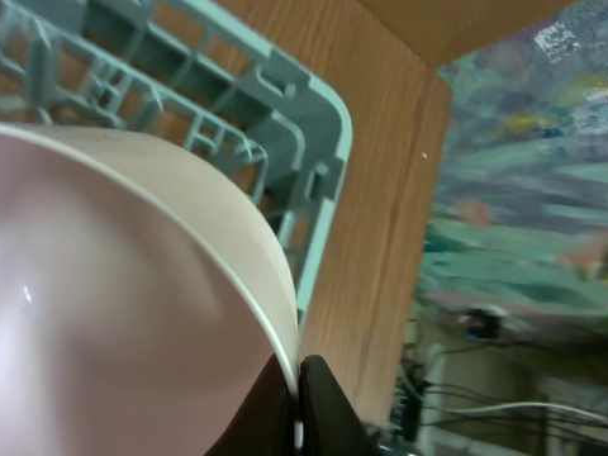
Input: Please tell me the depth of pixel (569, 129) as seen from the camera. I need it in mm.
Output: I'd say 539 mm.
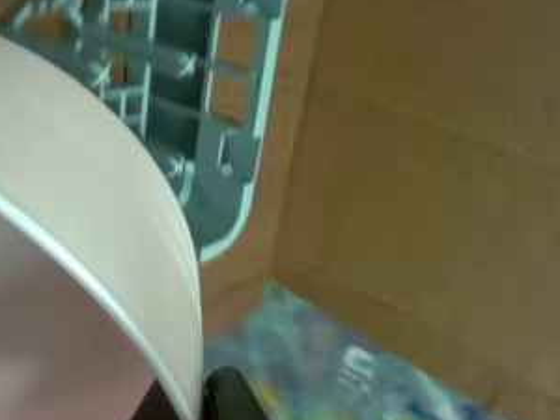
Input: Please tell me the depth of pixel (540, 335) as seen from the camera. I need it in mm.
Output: I'd say 505 mm.
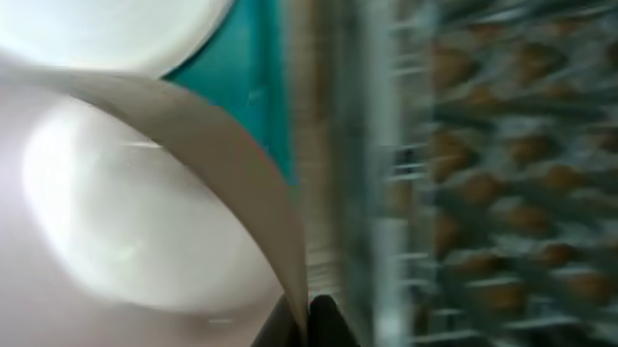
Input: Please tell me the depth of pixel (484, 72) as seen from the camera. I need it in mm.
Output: I'd say 249 mm.
